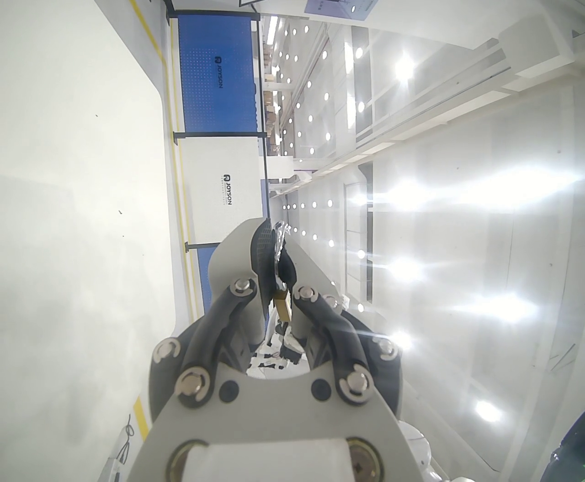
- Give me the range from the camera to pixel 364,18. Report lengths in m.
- 2.75 meters
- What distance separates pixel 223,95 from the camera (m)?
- 2.75 meters
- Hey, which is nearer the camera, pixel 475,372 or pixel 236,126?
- Pixel 236,126
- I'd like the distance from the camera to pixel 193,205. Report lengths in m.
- 2.98 meters
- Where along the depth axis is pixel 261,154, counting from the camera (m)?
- 2.95 meters
